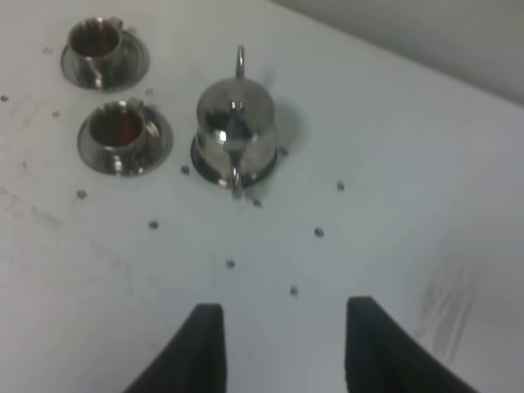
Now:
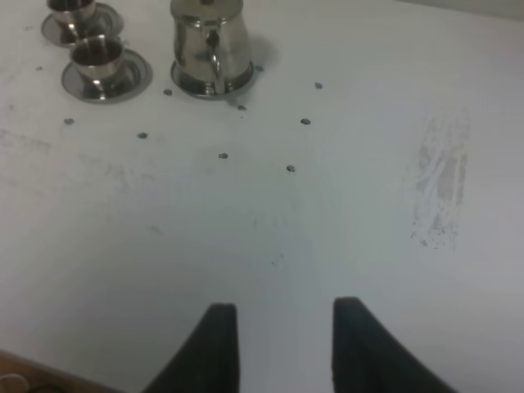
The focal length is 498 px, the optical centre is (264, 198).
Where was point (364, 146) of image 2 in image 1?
[372, 275]
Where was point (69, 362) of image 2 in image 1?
out of view
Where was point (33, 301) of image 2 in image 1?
out of view
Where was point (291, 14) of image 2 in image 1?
[331, 74]
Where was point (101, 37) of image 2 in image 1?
[123, 104]
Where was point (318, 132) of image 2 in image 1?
[329, 248]
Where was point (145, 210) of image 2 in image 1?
[144, 322]
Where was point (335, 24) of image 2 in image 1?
[375, 98]
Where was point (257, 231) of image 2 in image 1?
[248, 366]
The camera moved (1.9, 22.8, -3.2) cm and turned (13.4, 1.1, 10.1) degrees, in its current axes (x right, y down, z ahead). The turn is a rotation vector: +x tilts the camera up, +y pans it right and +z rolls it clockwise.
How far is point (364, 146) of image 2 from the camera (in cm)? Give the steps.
Same point in image 1: (372, 275)
Lens distortion: small
With the camera's turn undone = (372, 275) rotated by (-13.4, -1.1, -10.1) degrees = (392, 379)
Parallax in y = 379 - 146 = 233 px
Pixels from centre = 379 - 198 = 181 px
Depth = (focal length * move down - pixels from centre * move ahead) / parallax = (498 * 22.8 - 181 * (-3.2)) / 233 = (11354.4 - (-579.2)) / 233 = 11933.6 / 233 = 51.2 cm
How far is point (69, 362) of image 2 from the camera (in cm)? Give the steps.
Same point in image 1: out of view, so can't triangulate
Estimated depth: about 36.7 cm
